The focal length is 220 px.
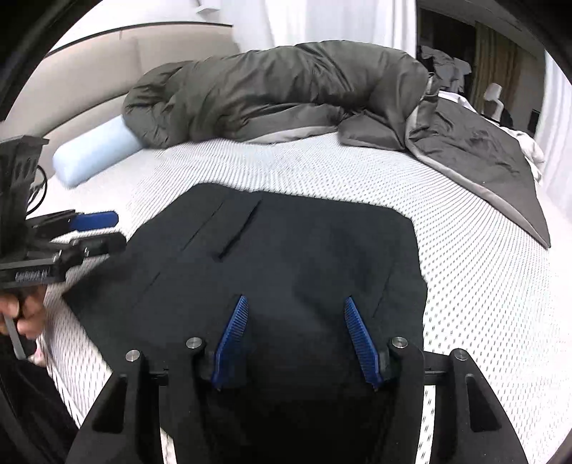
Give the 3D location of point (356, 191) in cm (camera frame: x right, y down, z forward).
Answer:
(10.2, -8.4, 33.3)

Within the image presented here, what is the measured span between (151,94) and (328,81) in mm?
625

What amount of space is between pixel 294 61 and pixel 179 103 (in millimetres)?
365

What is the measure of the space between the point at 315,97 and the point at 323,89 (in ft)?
0.12

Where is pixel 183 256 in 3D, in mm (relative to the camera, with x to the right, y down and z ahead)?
(-101, 12, 183)

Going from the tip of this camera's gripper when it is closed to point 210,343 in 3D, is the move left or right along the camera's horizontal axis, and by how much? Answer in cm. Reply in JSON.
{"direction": "left", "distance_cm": 3.3}

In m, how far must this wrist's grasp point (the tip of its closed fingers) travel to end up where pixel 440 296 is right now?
0.16

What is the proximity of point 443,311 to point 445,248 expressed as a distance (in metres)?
0.10

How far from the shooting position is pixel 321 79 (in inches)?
20.39

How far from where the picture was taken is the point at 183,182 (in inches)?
14.59

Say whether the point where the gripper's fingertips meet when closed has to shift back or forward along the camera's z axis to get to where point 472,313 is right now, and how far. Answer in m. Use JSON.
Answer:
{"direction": "forward", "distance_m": 0.033}

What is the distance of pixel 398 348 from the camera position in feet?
0.22

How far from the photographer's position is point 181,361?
0.06 meters

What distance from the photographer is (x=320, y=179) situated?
36.2cm

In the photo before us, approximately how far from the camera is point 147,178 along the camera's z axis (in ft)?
1.30

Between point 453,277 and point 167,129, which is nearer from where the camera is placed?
point 453,277

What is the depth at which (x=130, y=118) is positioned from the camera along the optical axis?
52.1 centimetres

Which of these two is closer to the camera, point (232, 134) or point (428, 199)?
point (428, 199)

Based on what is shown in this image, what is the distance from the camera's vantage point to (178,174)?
1.313ft

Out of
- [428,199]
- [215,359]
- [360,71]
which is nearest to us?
[215,359]

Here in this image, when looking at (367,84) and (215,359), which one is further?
(367,84)

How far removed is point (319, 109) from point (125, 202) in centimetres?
56.1

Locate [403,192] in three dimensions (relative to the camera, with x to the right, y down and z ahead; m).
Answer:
(0.189, -0.087, 0.334)

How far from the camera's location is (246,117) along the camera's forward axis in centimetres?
52.2

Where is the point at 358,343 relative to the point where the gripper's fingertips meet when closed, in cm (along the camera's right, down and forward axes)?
(2.8, 0.8, -4.3)

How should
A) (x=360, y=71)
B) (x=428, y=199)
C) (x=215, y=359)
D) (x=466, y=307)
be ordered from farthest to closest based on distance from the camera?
(x=360, y=71) > (x=428, y=199) > (x=466, y=307) > (x=215, y=359)

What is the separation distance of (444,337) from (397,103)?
594 mm
